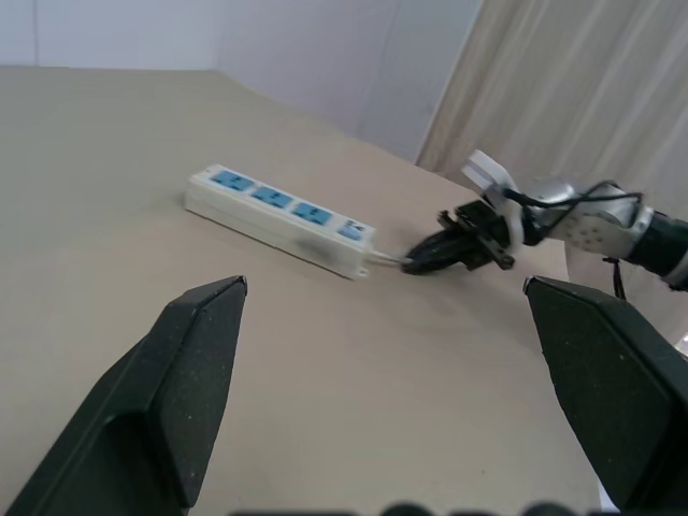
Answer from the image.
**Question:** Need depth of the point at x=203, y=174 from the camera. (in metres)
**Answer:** 0.403 m

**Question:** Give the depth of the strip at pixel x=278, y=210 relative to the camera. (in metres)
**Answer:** 0.385 m

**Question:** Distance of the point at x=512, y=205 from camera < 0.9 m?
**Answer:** Yes

